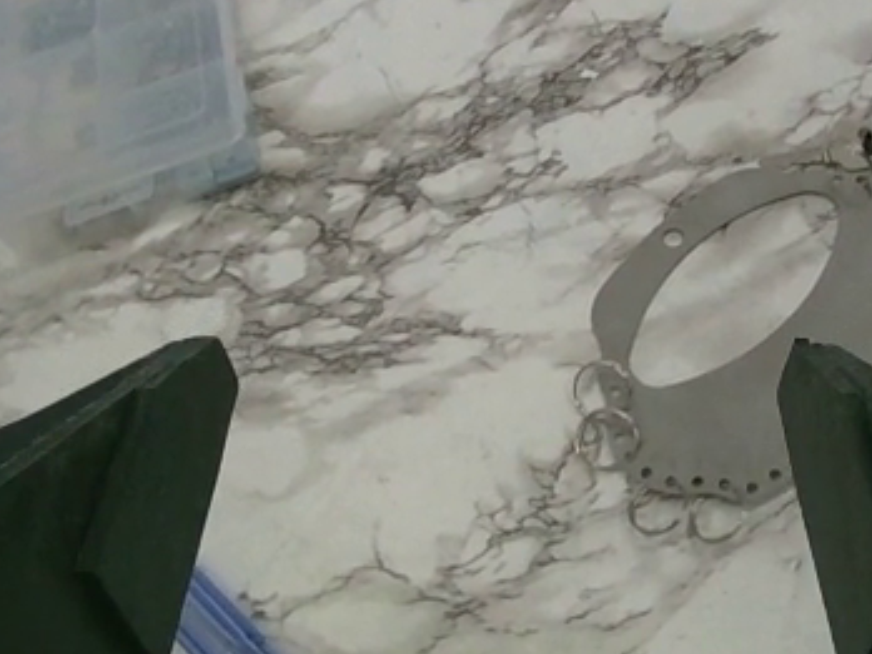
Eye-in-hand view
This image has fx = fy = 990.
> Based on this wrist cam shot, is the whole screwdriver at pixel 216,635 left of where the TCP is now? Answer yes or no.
Yes
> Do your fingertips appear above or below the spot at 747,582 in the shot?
Above
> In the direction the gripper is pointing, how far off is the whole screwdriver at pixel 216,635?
3.2 centimetres
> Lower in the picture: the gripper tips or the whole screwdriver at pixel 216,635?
The whole screwdriver at pixel 216,635
